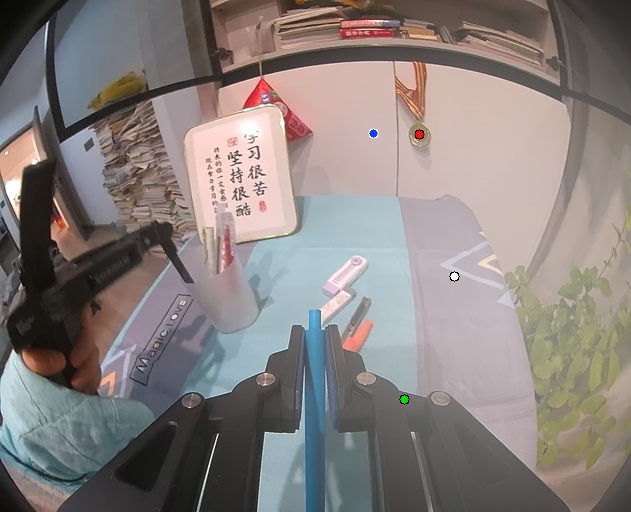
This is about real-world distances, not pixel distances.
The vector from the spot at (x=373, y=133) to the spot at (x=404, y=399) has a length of 64 cm.
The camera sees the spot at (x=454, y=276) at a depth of 31 cm.
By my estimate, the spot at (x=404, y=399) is 6 cm from the camera.
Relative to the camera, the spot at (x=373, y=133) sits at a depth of 55 cm.
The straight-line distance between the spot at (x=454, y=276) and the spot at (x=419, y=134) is 40 cm.
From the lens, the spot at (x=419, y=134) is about 50 cm away.
